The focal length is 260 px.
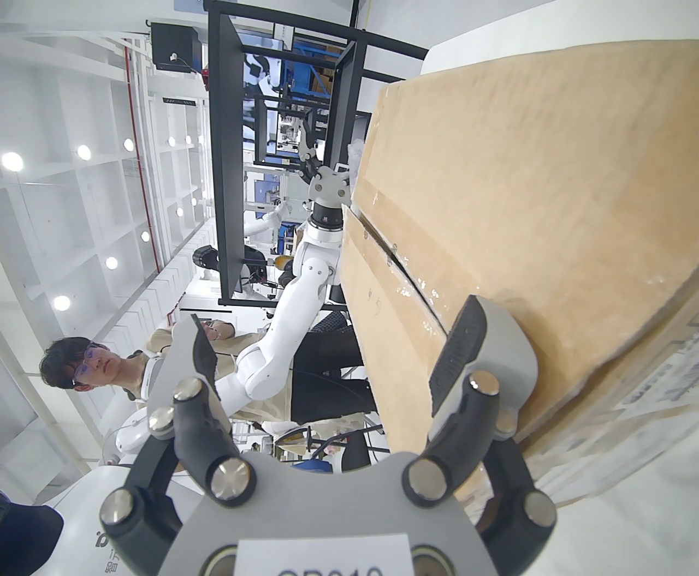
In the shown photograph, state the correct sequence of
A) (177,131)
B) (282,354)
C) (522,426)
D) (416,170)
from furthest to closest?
(177,131) > (282,354) > (416,170) > (522,426)

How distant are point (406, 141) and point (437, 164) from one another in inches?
2.13

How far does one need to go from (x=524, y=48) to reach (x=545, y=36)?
30mm

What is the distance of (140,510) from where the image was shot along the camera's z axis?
0.191 ft

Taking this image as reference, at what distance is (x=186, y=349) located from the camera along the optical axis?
0.09m

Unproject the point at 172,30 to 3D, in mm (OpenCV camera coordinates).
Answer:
(-1783, -2771, 2484)

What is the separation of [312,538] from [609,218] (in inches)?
4.13

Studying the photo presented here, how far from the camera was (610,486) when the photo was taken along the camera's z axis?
0.18 metres

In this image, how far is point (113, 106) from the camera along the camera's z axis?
11.389 feet

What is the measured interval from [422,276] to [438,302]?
0.02 meters

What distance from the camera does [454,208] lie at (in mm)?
134

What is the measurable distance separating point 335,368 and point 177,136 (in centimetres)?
531.4

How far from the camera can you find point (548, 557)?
0.23 metres

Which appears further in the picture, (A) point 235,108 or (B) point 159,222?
(B) point 159,222

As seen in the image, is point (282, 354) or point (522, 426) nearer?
point (522, 426)

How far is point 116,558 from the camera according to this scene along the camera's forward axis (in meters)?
0.33

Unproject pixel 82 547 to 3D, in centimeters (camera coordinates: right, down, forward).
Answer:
(-36.0, 35.0, 32.5)

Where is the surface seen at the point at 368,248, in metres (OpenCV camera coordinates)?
(0.024, -0.040, 0.252)

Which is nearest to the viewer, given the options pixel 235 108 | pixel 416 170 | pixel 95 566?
pixel 416 170

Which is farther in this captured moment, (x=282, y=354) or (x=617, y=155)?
(x=282, y=354)

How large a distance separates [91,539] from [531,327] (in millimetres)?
591

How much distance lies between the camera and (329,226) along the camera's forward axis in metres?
0.47

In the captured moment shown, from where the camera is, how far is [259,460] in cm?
6.1
